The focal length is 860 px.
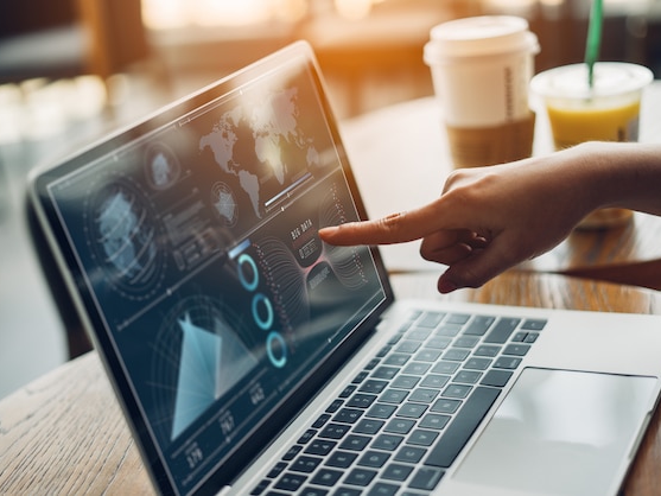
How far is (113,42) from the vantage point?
346cm

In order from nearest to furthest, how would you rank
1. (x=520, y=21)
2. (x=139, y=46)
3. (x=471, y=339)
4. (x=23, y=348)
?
1. (x=471, y=339)
2. (x=520, y=21)
3. (x=23, y=348)
4. (x=139, y=46)

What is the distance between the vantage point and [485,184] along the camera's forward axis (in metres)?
0.74

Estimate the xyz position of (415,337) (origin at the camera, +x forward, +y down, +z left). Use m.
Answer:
(0.83, 0.09, -0.08)

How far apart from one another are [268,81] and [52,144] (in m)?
3.47

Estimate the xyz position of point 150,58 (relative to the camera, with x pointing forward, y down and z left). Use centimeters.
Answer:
(360, -79, 75)

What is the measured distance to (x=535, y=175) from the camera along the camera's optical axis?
2.44ft

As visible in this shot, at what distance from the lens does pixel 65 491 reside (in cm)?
69

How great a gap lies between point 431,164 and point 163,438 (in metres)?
0.77

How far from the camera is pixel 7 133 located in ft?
13.5

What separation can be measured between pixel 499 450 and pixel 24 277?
2.43 meters

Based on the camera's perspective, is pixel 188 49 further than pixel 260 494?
Yes

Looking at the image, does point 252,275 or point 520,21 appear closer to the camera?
point 252,275

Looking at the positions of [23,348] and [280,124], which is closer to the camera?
[280,124]

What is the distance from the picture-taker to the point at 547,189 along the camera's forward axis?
742 mm

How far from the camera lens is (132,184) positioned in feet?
2.11

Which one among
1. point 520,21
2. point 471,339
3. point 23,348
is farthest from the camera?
point 23,348

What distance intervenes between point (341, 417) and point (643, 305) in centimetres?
36

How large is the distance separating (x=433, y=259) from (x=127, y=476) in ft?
1.07

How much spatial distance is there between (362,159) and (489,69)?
1.05ft

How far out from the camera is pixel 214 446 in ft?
2.12

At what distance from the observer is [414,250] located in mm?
1063

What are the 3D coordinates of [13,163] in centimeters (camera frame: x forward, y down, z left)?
(379, -37, 139)
